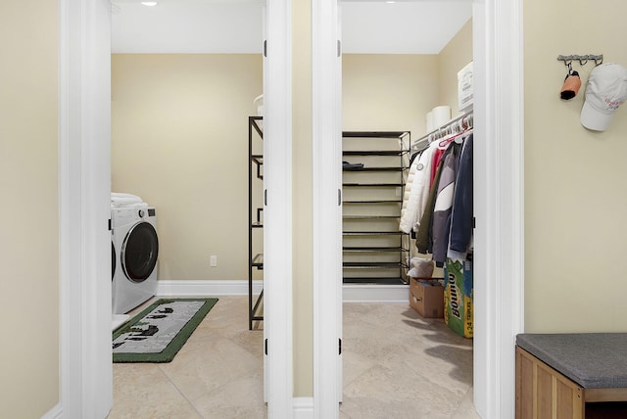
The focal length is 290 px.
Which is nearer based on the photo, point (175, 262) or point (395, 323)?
point (395, 323)

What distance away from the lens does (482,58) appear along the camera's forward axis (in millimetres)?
1390

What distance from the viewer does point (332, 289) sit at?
135 centimetres

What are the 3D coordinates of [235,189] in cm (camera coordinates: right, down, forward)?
(-87, -23, 328)

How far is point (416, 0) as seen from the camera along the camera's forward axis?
2250 mm

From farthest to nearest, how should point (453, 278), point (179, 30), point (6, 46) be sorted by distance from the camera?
point (179, 30) > point (453, 278) > point (6, 46)

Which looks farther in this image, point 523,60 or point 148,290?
point 148,290

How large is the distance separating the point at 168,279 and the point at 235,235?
0.88 meters

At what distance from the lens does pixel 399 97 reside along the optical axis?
11.0ft

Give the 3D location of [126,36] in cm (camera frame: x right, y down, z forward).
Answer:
(-188, -174, 295)

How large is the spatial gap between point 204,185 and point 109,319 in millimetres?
2033

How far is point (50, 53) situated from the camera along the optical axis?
1.20 m

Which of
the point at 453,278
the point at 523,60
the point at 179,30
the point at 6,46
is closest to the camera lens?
the point at 6,46

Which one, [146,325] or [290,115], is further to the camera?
[146,325]

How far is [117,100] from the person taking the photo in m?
3.22

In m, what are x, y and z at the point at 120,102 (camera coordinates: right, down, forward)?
(-2.13, -1.19, 3.23)

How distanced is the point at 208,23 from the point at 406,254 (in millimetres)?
3101

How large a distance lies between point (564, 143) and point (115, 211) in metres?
3.11

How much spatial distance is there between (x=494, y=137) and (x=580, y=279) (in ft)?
2.49

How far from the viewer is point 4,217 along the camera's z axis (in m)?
1.03

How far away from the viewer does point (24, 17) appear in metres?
1.10

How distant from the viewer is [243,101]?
326cm

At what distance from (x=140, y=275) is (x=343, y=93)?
285 cm
